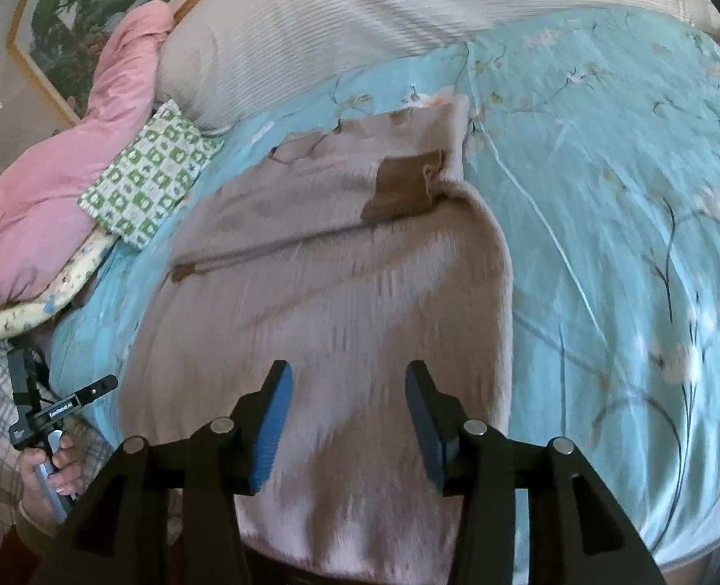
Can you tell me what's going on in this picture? A brownish knitted garment is laid out on a bed with black gripper fingers in front of it, while a hand at the left holds another gripper-like device.
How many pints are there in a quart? two pints
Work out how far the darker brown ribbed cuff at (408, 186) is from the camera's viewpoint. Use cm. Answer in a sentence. The camera is 25.2 cm from the darker brown ribbed cuff at (408, 186).
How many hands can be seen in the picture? one
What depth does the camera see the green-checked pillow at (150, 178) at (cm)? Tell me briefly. Roughly 56.0 cm.
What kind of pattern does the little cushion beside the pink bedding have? green and white checks
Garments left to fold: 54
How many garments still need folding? There are 54 garments left to fold.
